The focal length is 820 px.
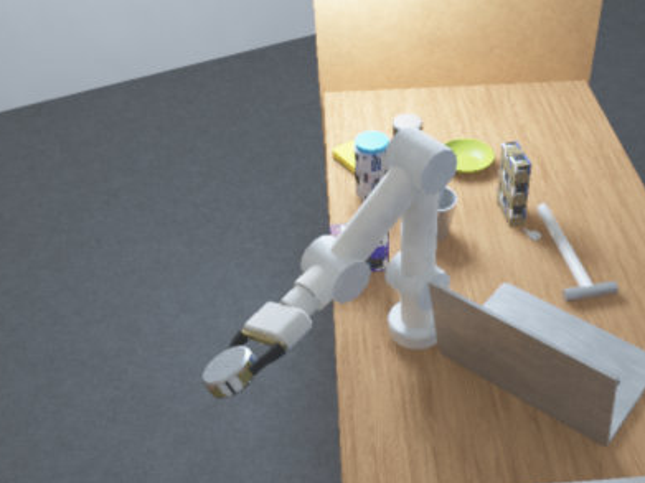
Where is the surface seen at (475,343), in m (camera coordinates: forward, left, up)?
(1.423, -0.267, -0.178)

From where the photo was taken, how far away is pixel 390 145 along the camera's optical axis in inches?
52.69

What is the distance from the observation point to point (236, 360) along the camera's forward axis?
1296mm

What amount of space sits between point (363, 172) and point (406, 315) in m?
0.439

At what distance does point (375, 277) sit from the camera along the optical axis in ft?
5.644

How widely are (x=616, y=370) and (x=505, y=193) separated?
1.616ft

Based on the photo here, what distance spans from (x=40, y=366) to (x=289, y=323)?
5.289 ft

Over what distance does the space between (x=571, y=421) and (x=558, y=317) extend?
0.850 ft

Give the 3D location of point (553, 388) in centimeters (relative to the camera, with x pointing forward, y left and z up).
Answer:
(134.6, -38.3, -24.4)

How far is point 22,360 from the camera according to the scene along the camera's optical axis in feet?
8.843

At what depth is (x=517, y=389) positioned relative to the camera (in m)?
1.438

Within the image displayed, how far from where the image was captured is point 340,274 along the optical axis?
4.452 feet

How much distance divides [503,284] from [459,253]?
139mm

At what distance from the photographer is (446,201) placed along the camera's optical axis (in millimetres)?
1799

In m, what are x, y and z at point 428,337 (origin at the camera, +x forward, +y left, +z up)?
(1.542, -0.199, -0.180)

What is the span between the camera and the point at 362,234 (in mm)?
1359

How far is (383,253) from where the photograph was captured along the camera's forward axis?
5.572 ft
